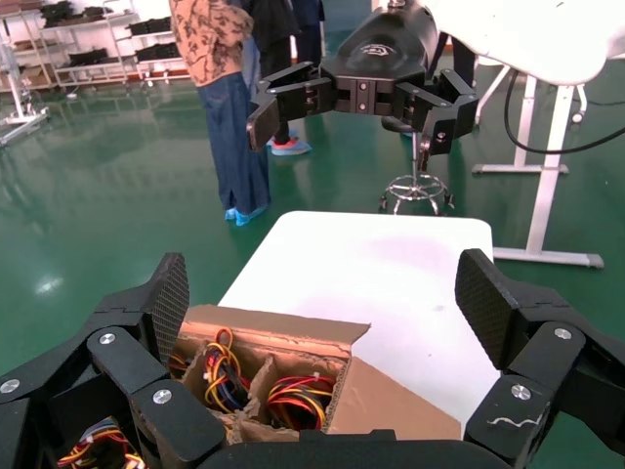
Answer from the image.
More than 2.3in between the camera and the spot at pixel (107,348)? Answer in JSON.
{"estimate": true}
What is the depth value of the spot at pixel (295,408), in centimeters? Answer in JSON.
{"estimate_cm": 43.6}
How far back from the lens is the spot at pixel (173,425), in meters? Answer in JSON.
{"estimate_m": 0.078}
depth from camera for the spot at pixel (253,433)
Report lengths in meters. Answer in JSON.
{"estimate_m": 0.395}
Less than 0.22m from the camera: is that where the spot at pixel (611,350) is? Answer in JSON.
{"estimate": true}
